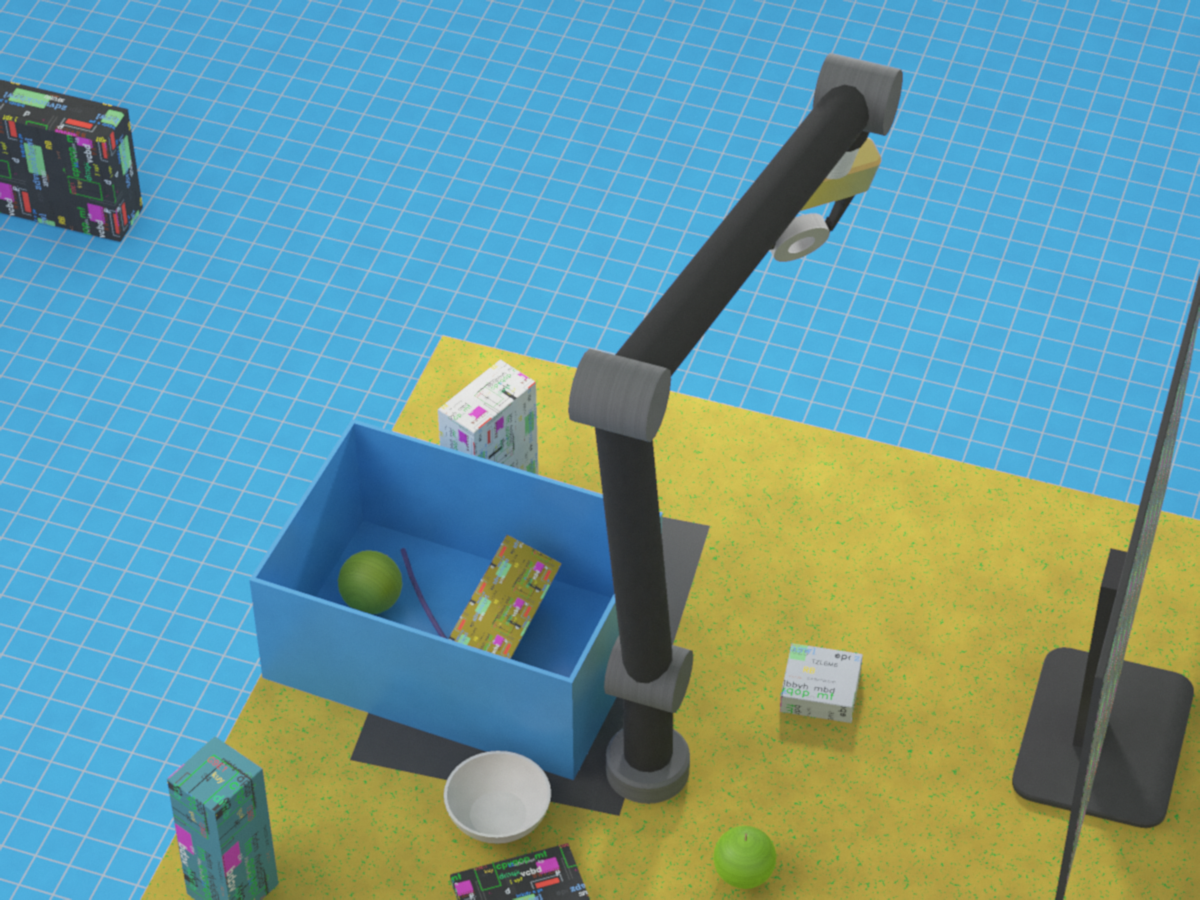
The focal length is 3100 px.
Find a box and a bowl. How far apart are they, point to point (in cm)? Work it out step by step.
Box: pixel (821, 683), depth ≈ 345.0 cm
Bowl: pixel (497, 796), depth ≈ 337.6 cm
Difference in the image plane ≈ 37.7 cm
Depth difference = 345.0 - 337.6 = 7.4 cm
Distance = √(difference in the image plane² + depth difference²) = √(37.7² + 7.4²) = 38.4 cm
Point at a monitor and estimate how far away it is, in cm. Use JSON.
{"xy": [1140, 690], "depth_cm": 346.5}
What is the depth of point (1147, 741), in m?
3.416
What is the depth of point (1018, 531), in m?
3.640
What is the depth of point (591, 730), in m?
3.409
